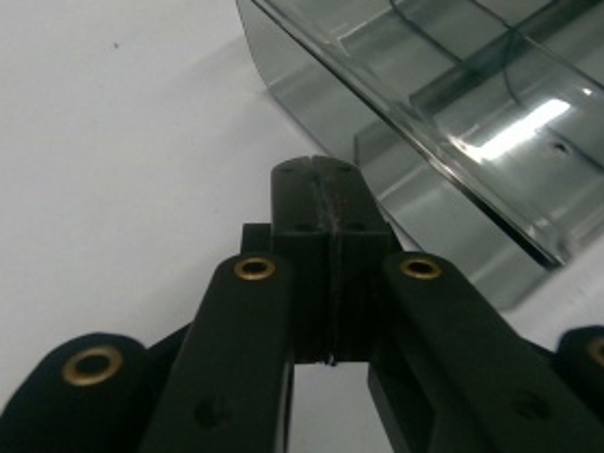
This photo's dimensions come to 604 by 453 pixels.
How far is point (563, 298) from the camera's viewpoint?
0.133 metres

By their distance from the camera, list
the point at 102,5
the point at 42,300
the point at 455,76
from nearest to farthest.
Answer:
the point at 42,300 → the point at 455,76 → the point at 102,5

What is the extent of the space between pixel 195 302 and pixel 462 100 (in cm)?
11.5

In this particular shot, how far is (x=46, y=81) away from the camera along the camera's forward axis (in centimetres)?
19.9

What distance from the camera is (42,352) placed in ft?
0.469

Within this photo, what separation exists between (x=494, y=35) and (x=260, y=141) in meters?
0.099

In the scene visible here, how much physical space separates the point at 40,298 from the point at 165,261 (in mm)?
43

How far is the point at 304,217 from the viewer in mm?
90

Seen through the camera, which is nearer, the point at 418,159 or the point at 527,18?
the point at 418,159

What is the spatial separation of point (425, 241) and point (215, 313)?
0.094 metres

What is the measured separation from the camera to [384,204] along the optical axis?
0.502 feet

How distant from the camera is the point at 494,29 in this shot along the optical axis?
0.600 ft

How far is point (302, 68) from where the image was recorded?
185 millimetres

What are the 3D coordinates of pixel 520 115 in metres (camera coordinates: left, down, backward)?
(-0.075, -0.038, -0.163)

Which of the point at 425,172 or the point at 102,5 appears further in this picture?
the point at 102,5

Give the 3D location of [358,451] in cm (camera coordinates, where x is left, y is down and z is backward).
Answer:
(-1.4, 5.8, -12.1)

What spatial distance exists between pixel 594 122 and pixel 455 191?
0.176 feet

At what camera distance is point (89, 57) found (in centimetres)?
20.3

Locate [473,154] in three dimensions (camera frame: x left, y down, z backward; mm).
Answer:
(-57, -24, -158)

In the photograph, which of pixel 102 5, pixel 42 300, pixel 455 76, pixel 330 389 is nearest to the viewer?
pixel 330 389

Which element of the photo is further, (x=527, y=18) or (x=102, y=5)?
(x=102, y=5)

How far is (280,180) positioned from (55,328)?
0.094m

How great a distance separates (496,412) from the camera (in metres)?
0.051
